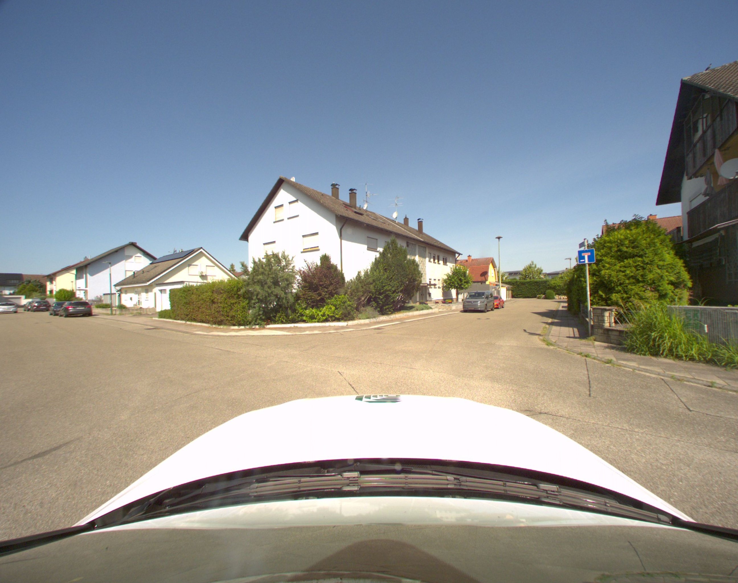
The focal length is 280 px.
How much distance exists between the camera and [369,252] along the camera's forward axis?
20.9 m

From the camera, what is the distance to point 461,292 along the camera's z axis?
39262 mm

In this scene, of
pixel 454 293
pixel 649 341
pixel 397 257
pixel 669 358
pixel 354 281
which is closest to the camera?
pixel 669 358

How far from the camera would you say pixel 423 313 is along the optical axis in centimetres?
2149

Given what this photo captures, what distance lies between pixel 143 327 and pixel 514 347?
1857 centimetres

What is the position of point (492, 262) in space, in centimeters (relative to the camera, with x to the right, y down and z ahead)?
(2396, -547, 5595)

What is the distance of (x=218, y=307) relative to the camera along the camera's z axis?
43.5 feet

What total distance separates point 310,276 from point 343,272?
9.49 feet

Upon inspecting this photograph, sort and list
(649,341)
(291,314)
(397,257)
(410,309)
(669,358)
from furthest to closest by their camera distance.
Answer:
(410,309)
(397,257)
(291,314)
(649,341)
(669,358)

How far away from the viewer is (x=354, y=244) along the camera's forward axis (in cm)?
1940

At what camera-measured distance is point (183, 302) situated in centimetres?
1586

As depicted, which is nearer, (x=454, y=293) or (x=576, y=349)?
(x=576, y=349)

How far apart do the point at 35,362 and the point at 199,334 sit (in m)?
4.90

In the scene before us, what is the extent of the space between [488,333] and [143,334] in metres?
15.2

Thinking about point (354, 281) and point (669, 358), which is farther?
point (354, 281)

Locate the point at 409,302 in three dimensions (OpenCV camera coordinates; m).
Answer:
(2.70, 0.99, 21.27)

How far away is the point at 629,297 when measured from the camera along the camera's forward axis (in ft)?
33.3

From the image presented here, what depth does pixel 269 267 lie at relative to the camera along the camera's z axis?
1366 centimetres

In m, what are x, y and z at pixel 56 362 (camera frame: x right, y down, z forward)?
(-8.31, 1.88, 7.23)

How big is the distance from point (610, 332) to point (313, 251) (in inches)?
634

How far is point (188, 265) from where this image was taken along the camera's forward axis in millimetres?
33804

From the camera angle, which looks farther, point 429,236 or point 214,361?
point 429,236

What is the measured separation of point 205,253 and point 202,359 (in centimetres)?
3347
